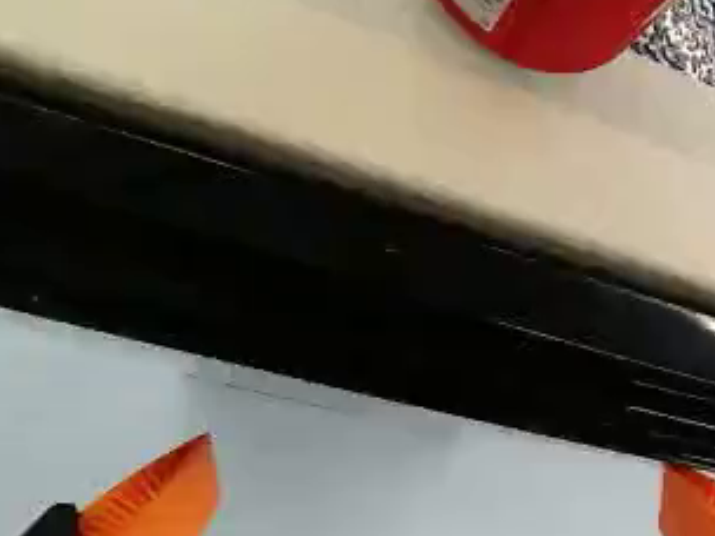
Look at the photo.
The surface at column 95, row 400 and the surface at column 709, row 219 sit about 865 mm from each other.
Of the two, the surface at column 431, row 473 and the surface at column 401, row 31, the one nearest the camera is the surface at column 401, row 31.
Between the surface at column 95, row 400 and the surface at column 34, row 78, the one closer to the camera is the surface at column 34, row 78.
